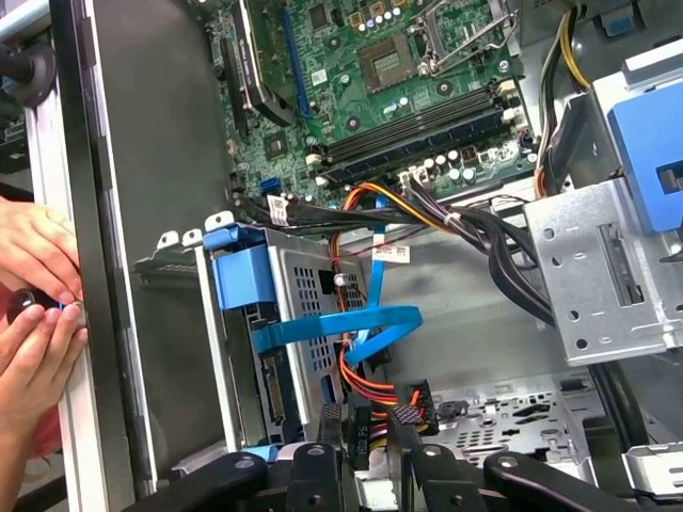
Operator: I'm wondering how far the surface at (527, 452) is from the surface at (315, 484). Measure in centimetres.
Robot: about 13.5 cm
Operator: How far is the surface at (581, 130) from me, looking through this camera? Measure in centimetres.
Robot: about 18.1 cm
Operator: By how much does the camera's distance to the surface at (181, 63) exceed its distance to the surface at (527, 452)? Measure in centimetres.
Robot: about 16.4 cm
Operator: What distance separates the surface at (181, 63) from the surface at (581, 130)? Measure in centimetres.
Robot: about 31.3 cm
